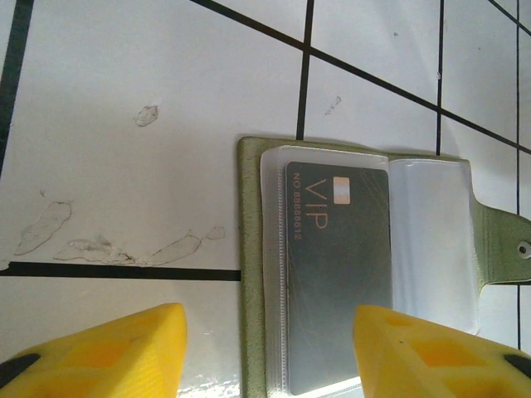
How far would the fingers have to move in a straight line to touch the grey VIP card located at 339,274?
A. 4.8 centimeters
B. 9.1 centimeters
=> A
